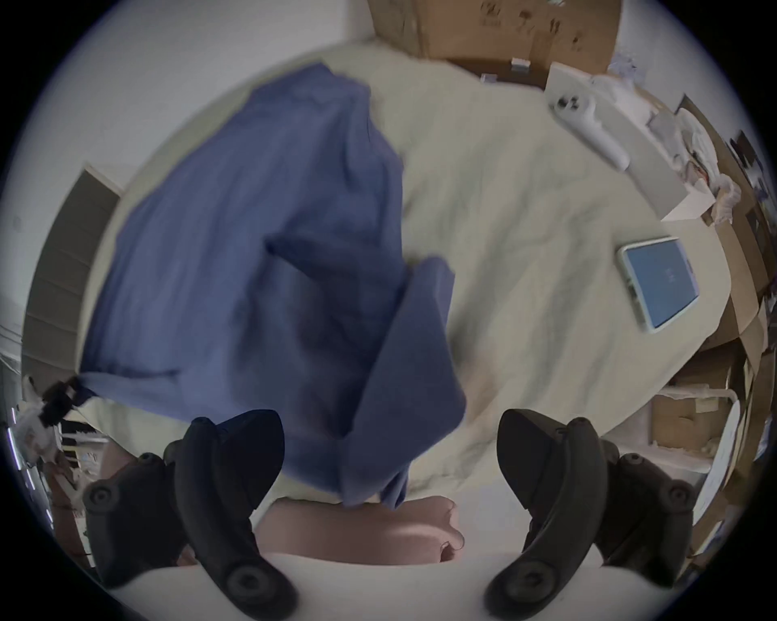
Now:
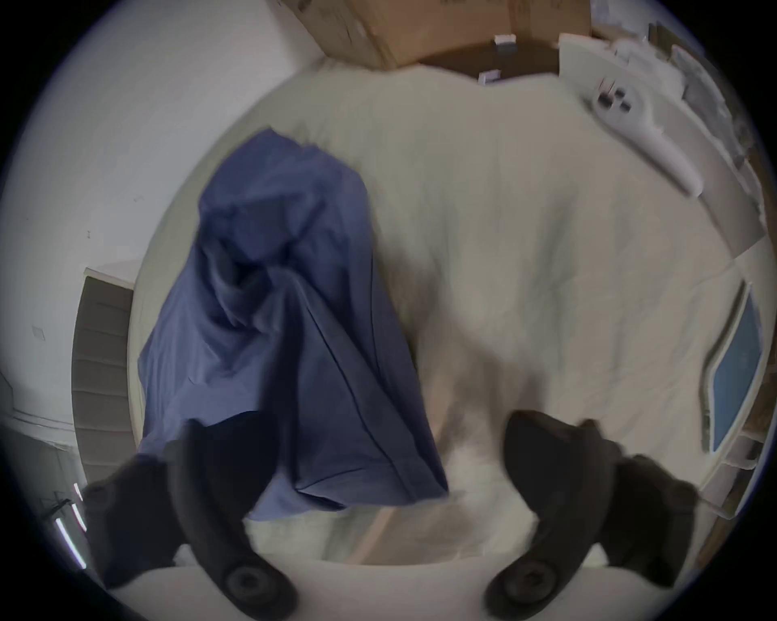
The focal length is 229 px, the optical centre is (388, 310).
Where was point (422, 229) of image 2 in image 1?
[414, 128]
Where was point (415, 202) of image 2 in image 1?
[414, 119]
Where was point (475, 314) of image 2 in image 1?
[433, 159]
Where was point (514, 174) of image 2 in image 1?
[476, 120]
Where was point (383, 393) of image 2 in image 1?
[370, 178]
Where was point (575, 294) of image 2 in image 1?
[496, 165]
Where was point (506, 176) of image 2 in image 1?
[470, 120]
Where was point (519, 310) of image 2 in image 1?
[459, 162]
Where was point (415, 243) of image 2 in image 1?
[407, 132]
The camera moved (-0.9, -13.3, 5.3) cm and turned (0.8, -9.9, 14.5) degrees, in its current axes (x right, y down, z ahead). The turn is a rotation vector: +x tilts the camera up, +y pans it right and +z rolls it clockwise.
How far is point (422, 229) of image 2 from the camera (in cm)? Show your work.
Match in image 1: (414, 128)
Lens distortion: too large to triangulate
Estimated depth ~ 12.3 cm
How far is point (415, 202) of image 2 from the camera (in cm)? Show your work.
Match in image 1: (414, 119)
Lens distortion: too large to triangulate
Estimated depth ~ 12.8 cm
